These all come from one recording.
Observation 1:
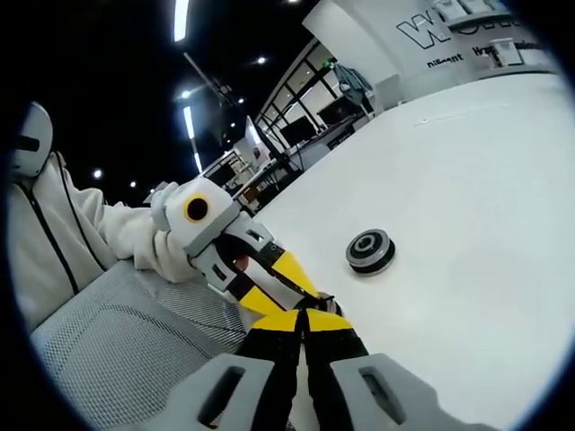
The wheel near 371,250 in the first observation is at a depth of 0.15 m.
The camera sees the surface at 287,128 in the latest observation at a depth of 2.70 m.
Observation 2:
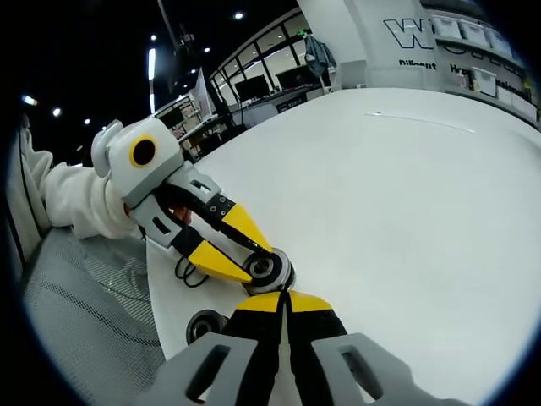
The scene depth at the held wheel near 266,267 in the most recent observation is 0.13 m.
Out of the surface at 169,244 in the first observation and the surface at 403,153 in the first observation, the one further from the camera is the surface at 403,153 in the first observation.
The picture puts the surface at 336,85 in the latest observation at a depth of 1.94 m.
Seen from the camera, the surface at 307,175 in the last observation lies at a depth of 0.25 m.
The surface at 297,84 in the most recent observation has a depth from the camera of 2.14 m.
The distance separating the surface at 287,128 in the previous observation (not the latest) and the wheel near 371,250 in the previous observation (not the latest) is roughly 2.94 m.
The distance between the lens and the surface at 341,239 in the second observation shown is 0.15 m.
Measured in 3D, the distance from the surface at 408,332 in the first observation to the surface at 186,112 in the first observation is 3.26 m.
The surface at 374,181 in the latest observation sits 0.19 m from the camera.
